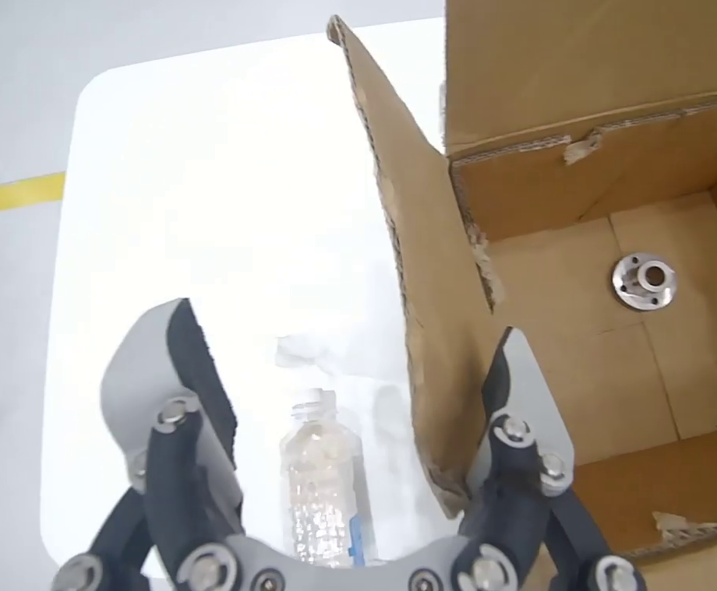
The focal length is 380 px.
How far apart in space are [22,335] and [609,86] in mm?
1430

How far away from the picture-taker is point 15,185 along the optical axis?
116.6 centimetres

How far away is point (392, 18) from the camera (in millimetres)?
1231

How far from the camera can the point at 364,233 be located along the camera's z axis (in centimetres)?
38.9

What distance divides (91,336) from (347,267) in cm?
28.4

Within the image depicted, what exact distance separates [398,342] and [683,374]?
264mm

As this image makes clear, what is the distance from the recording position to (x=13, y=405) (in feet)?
3.25

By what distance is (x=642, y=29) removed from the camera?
179 mm

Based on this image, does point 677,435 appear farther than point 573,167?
Yes

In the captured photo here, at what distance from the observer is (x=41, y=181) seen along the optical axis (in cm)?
116.2

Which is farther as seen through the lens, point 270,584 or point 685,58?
point 685,58

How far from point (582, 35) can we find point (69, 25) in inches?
72.97

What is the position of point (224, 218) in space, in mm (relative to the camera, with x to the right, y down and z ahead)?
(-145, -83, 405)

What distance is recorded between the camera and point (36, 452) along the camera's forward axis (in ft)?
3.13

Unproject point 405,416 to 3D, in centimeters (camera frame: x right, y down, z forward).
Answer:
(4.5, 11.4, 34.4)

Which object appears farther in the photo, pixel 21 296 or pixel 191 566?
pixel 21 296

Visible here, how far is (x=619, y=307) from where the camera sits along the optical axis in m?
0.35
